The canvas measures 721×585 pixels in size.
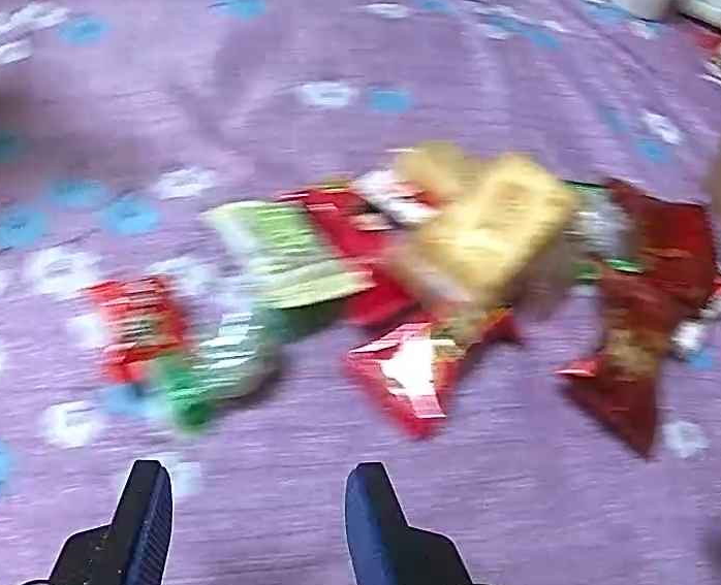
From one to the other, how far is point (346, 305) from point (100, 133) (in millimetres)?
127

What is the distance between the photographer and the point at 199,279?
0.706ft

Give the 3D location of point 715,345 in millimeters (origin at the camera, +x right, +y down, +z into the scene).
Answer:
(169, 23, 265)

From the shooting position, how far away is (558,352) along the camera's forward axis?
0.237m

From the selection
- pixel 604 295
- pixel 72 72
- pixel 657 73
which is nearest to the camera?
pixel 604 295

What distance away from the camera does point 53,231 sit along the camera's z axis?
210 mm

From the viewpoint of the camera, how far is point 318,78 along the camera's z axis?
302mm

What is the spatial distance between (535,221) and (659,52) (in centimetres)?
32.1

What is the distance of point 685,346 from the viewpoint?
249 millimetres

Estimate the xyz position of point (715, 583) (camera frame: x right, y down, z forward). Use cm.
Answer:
(13.8, 10.5, 19.4)

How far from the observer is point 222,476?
0.578 feet

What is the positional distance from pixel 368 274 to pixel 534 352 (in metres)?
0.073

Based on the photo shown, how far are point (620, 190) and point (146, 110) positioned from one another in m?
0.212

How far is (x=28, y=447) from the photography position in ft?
0.535

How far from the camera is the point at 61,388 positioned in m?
0.177

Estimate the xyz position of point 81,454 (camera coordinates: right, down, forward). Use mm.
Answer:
(-80, 47, 167)

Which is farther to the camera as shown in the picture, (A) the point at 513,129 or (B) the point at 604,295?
(A) the point at 513,129

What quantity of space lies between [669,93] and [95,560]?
44.8 centimetres

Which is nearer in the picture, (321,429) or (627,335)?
(321,429)

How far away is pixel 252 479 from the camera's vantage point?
178 mm

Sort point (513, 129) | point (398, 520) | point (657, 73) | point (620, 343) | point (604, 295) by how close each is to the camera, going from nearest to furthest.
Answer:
point (398, 520) → point (620, 343) → point (604, 295) → point (513, 129) → point (657, 73)

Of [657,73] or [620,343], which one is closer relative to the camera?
[620,343]

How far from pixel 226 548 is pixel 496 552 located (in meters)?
0.083
